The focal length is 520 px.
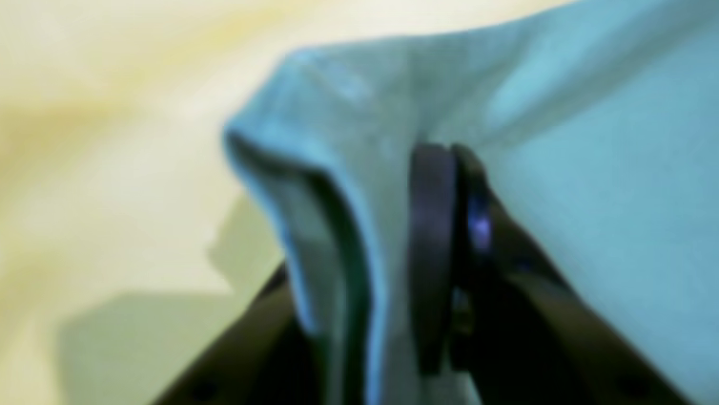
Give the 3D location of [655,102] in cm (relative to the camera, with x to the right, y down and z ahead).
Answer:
(9.4, -3.2, 15.7)

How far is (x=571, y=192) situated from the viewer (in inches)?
5.88

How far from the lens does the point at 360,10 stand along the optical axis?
0.492 ft

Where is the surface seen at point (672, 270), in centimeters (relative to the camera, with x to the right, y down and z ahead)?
(9.7, 2.1, 15.0)

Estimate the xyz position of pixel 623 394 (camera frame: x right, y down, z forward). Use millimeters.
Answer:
(33, 24, 59)

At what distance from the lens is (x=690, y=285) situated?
0.15 m

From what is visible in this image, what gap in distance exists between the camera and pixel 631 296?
148 millimetres

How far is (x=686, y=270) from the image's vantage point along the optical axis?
0.493ft

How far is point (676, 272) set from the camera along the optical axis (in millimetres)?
150

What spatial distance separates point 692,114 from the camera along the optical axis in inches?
6.25

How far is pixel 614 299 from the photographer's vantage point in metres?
0.15

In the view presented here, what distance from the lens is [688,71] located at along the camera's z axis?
6.30 inches
